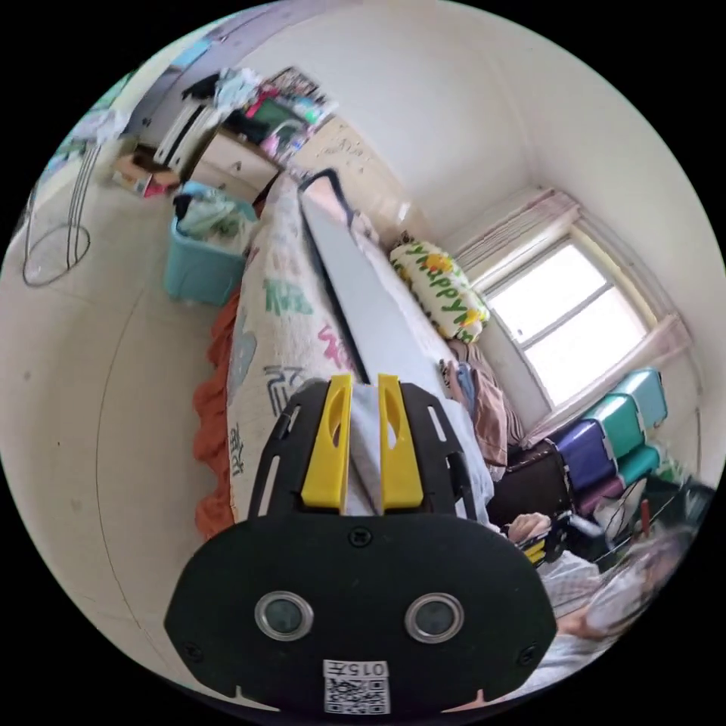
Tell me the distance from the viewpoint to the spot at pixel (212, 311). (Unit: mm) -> 684 millimetres.
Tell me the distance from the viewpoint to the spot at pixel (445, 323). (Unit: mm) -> 1627 millimetres.
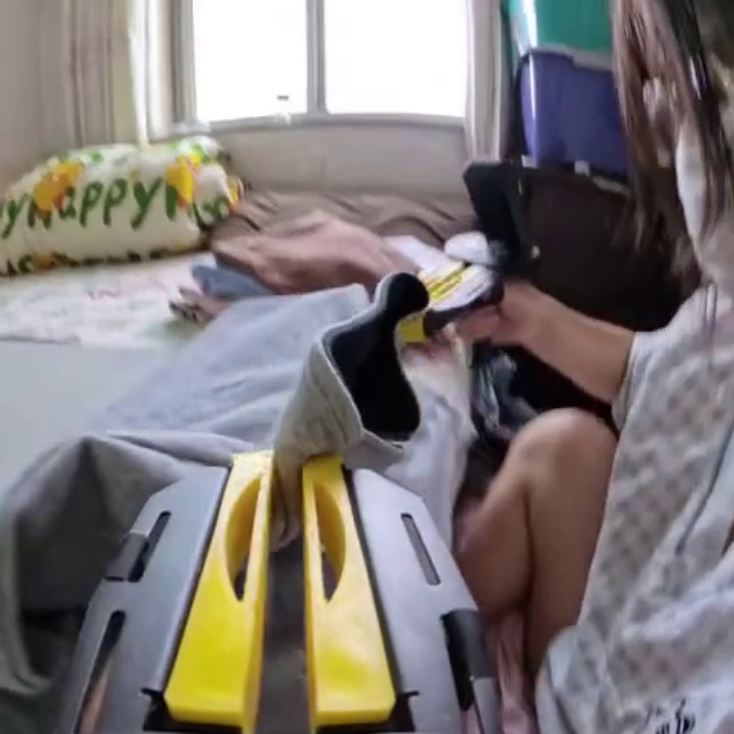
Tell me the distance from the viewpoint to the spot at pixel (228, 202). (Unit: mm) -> 1587 millimetres.
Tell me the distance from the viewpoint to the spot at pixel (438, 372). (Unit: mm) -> 697 millimetres.
